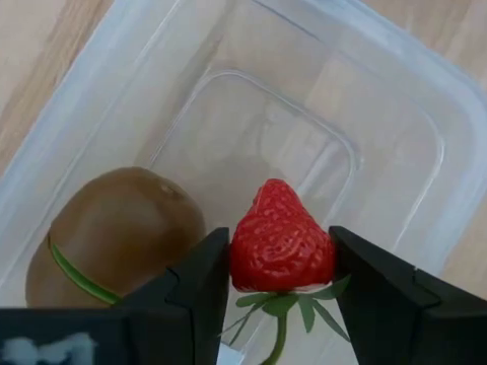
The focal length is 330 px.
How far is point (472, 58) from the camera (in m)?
0.151
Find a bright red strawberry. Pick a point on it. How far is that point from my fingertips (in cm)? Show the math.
Where the fingertips would meet: at (278, 240), depth ≈ 10.9 cm
Bright red strawberry: at (282, 252), depth ≈ 8.9 cm
Ahead = object depth - fingertip depth = 8.9 - 10.9 = -2.0 cm
Right of the fingertips ≈ -0.1 cm
Down from the fingertips ≈ 0.0 cm
Total distance = √(ahead² + right² + down²) = √((-2.0)² + (-0.1)² + 0.0²) = 2.0 cm
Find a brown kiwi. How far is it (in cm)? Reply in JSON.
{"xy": [127, 228], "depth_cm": 11.1}
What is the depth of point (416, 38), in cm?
15.0
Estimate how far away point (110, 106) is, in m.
0.144
